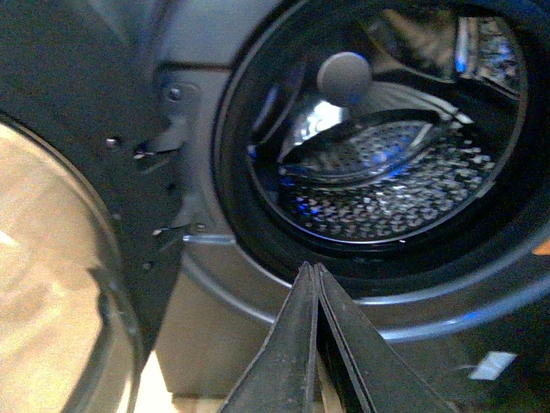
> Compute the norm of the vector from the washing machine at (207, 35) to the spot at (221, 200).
155 mm
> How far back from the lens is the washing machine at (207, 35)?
262 mm
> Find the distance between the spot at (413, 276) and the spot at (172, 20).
379 mm
